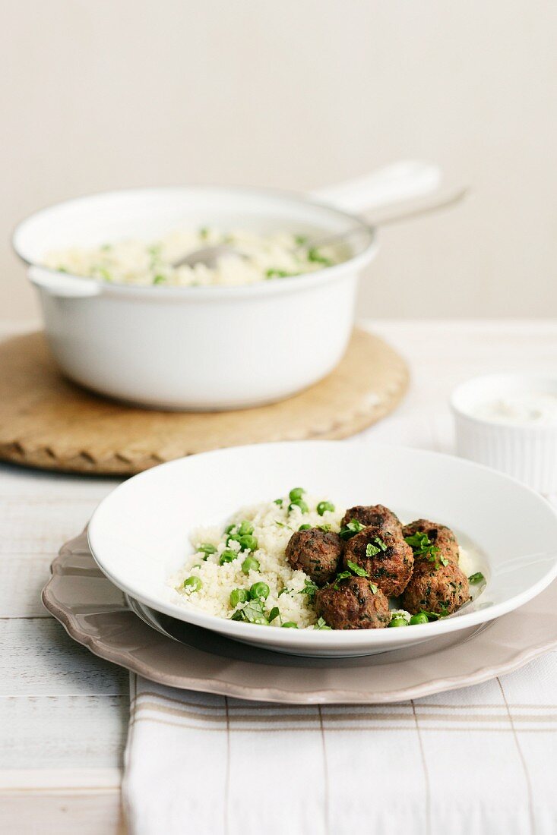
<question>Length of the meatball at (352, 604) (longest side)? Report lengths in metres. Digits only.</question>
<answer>0.03</answer>
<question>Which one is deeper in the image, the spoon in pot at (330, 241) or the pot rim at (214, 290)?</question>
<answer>spoon in pot</answer>
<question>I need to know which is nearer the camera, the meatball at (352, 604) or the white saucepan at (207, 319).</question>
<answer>meatball</answer>
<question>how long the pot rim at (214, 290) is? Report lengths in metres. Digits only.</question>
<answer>0.21</answer>
